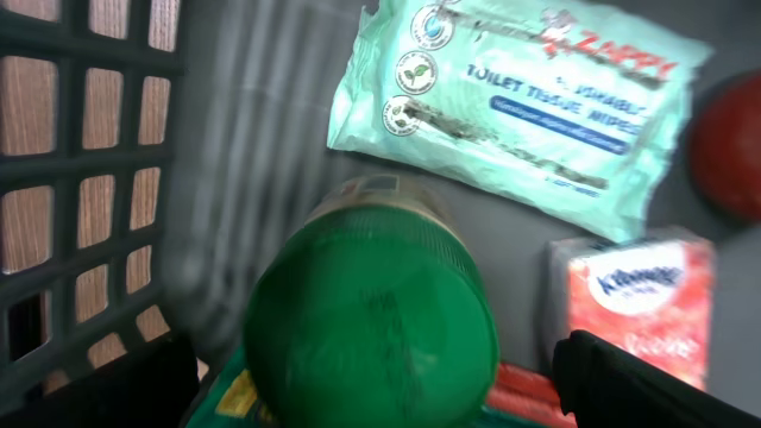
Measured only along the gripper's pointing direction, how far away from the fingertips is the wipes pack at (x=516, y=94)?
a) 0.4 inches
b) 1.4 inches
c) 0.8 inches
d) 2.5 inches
d
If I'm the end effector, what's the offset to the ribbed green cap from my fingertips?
Left: 0.1 inches; up: 0.2 inches; back: 0.0 inches
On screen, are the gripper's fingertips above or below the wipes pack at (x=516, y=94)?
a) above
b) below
b
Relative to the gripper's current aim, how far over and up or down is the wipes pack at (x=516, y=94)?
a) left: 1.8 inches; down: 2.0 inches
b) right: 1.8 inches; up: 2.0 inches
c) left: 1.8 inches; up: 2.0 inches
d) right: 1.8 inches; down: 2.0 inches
b
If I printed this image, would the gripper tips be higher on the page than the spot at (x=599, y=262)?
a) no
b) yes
a
